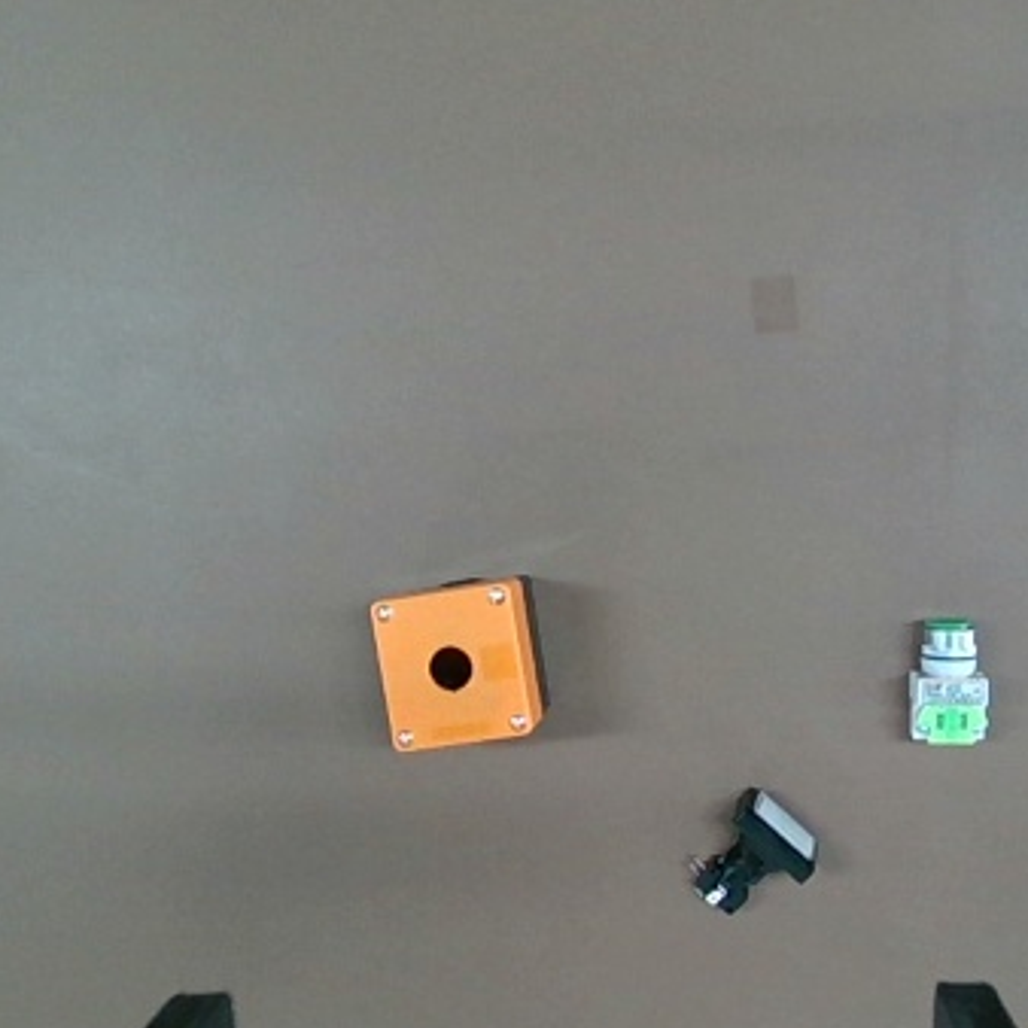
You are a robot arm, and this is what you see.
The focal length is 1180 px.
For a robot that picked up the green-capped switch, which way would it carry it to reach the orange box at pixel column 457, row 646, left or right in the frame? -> left
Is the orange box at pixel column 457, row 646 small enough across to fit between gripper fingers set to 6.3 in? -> yes
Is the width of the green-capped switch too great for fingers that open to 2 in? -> no
